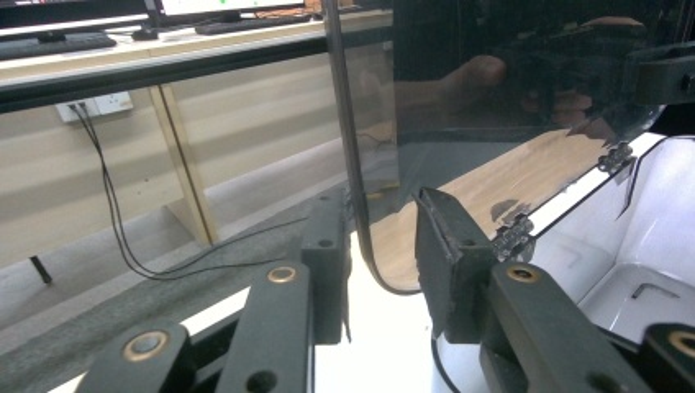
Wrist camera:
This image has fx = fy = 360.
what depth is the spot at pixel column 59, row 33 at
114.7 centimetres

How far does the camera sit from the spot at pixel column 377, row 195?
9.5 centimetres

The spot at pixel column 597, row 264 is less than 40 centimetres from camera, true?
yes

